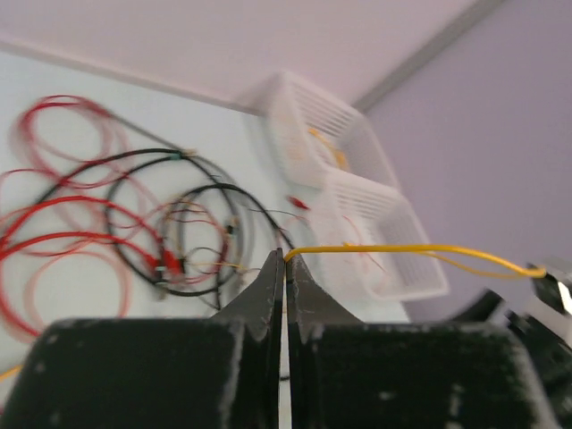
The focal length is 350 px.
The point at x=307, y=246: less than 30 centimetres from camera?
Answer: no
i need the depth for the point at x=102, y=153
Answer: about 48.6 centimetres
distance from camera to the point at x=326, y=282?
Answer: about 67.3 centimetres
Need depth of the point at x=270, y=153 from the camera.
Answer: about 75.8 centimetres
